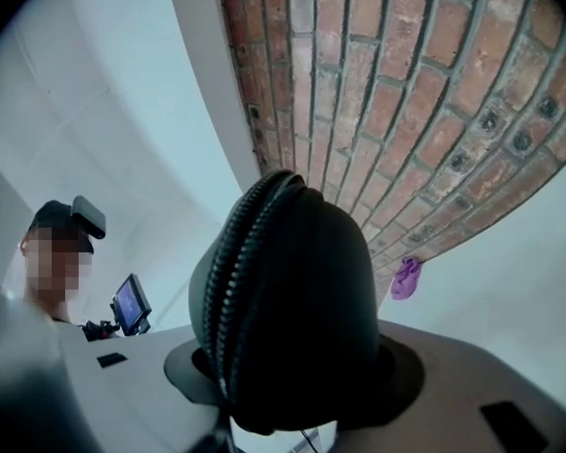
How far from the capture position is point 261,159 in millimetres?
602

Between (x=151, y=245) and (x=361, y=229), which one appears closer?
(x=361, y=229)

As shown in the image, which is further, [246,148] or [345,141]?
[246,148]

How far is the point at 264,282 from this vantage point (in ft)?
0.222

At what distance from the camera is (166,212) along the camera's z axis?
6.750 ft

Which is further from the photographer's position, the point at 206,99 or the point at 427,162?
the point at 206,99

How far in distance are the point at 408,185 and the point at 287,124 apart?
0.343 metres

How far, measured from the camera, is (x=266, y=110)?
0.393 metres

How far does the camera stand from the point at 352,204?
45.8 centimetres

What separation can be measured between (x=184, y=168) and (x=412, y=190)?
48.02 inches

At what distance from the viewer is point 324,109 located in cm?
29.4

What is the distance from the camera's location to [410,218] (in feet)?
1.110

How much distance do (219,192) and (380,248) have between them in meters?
0.804

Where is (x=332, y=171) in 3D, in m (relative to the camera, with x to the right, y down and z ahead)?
(0.138, -0.157, 0.416)

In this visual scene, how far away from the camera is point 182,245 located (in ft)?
6.033

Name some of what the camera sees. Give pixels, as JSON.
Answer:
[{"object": "zip", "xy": [229, 278]}]

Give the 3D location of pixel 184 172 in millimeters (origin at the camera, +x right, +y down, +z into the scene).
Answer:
(-754, -422, 1076)

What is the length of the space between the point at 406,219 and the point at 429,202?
9.0 cm
